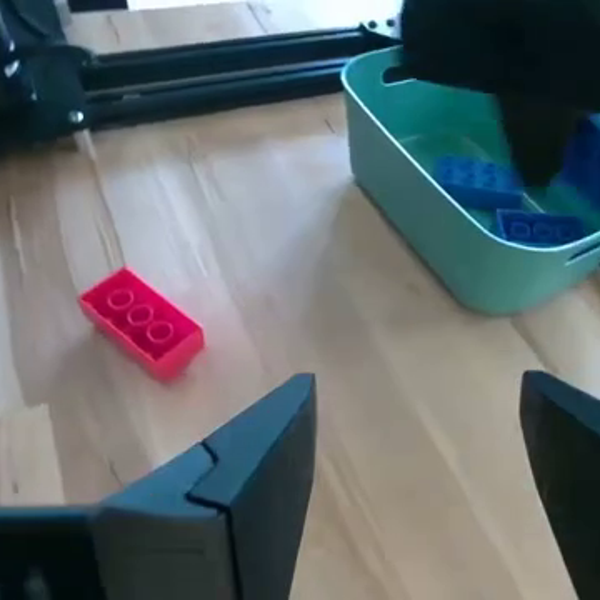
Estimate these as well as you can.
Gripper needs to go left or right to reach the small red block?
A) right
B) left
Answer: B) left
What lateral offset do the fingertips have to make up to be aligned with the blue brick near <484, 185>?
A) left: 7.0 centimetres
B) right: 7.0 centimetres
Answer: B) right: 7.0 centimetres
How far in the gripper's pointing direction does the small red block lie beyond the fingertips?
A) 10.2 centimetres
B) 3.3 centimetres
C) 17.9 centimetres
D) 5.8 centimetres
Answer: C) 17.9 centimetres
Forward gap along the approach axis between gripper tips and the blue brick near <484, 185>?
A) 31.1 centimetres
B) 18.8 centimetres
C) 11.3 centimetres
D) 51.6 centimetres
Answer: A) 31.1 centimetres
